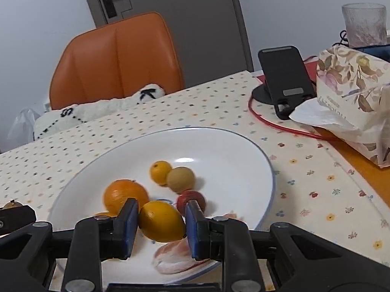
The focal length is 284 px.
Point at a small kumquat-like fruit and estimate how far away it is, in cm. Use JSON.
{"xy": [160, 172], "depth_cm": 28.7}
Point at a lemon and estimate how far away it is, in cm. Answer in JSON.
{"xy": [161, 221], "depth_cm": 12.2}
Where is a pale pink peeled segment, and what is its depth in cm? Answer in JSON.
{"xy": [173, 257], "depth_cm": 18.6}
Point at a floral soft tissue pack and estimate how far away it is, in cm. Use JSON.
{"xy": [368, 100], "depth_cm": 20.5}
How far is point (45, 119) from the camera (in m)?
0.85
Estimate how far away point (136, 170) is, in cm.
31.7
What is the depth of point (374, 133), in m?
0.21
